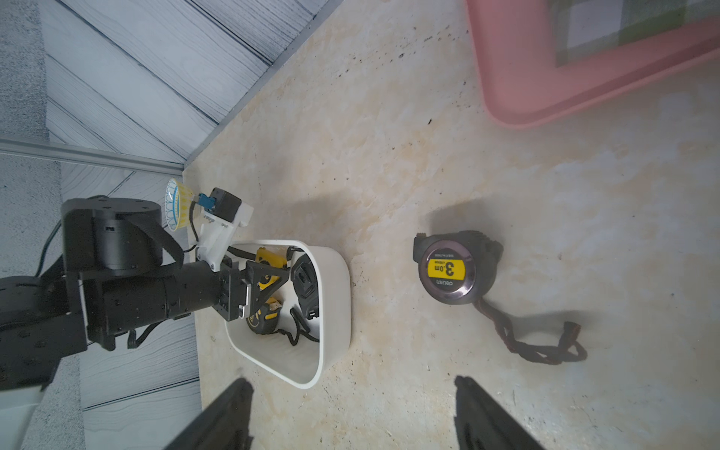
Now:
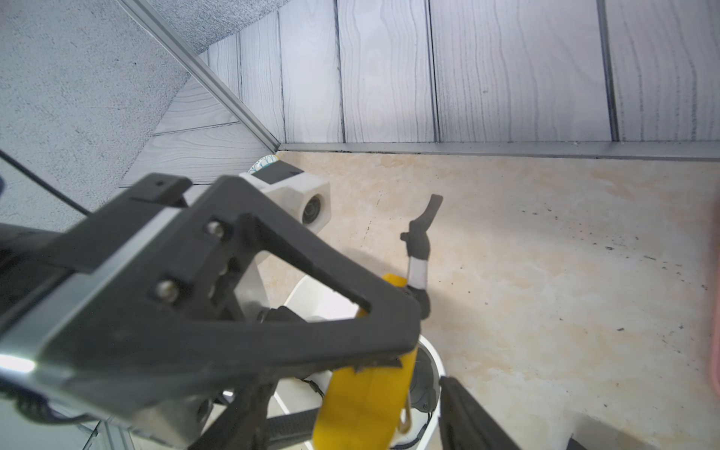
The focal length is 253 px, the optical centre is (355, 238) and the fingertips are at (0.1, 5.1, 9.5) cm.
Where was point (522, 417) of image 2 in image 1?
[398, 247]
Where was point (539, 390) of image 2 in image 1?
[400, 218]
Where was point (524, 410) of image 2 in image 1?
[397, 241]
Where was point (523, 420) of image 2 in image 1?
[399, 249]
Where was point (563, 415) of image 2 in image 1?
[419, 223]
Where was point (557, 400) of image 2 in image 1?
[412, 216]
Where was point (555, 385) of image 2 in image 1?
[408, 205]
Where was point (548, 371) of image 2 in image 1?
[400, 198]
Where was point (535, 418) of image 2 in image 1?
[405, 241]
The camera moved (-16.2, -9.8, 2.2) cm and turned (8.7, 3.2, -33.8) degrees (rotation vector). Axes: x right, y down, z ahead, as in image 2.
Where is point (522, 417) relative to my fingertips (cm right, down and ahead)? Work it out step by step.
Match in image 1: (398, 247)
Lens distortion: small
Corrected for the turn = (398, 247) rotated by (-8.7, -3.2, 33.8) degrees = (362, 302)
Disparity in x = 362 - 522 = -160 px
Pixels from centre = 362 - 355 = 7 px
Depth = (focal length * move right - pixels from centre * move ahead) / disparity = (253 * (-16.2) - 7 * 2.2) / (-160) = (-4098.6 - 15.4) / (-160) = -4114 / (-160) = 25.7 cm
Right of the camera: about 17.1 cm
Down from the camera: about 16.9 cm
Offset = (right, down, depth) - fingertips = (17.1, 16.9, 25.7) - (0.1, 5.1, 9.5) = (17.0, 11.8, 16.2) cm
Between the fingers? no
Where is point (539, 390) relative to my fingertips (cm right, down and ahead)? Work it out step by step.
Match in image 1: (400, 218)
Lens distortion: small
Corrected for the turn = (400, 218) rotated by (-8.7, -3.2, 33.8) degrees = (379, 279)
Disparity in x = 379 - 539 = -160 px
Pixels from centre = 379 - 355 = 24 px
Depth = (focal length * move right - pixels from centre * move ahead) / disparity = (253 * (-16.2) - 24 * 2.2) / (-160) = (-4098.6 - 52.8) / (-160) = -4151.4 / (-160) = 25.9 cm
Right of the camera: about 18.9 cm
Down from the camera: about 14.5 cm
Offset = (right, down, depth) - fingertips = (18.9, 14.5, 25.9) - (0.1, 5.1, 9.5) = (18.8, 9.4, 16.4) cm
Between the fingers? no
